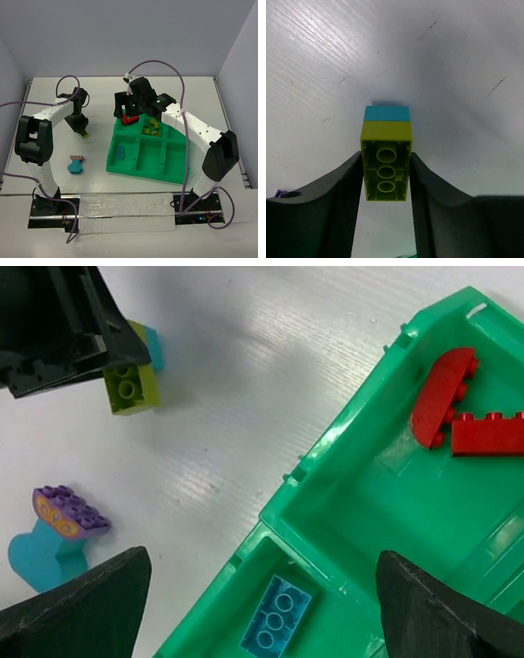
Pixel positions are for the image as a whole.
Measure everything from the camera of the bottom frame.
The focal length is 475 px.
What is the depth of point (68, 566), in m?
0.41
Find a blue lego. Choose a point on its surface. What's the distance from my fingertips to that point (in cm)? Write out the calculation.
Where the fingertips would meet: pixel (260, 560), depth ≈ 14.9 cm
Blue lego: pixel (277, 621), depth ≈ 34.6 cm
Ahead = object depth − fingertip depth = 34.6 − 14.9 = 19.7 cm
Right of the fingertips ≈ 0.5 cm
Down from the fingertips ≈ 6.9 cm
Straight-line distance = √(ahead² + right² + down²) = √(19.7² + 0.5² + 6.9²) = 20.9 cm
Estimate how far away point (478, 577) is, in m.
0.24
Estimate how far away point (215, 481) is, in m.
0.38
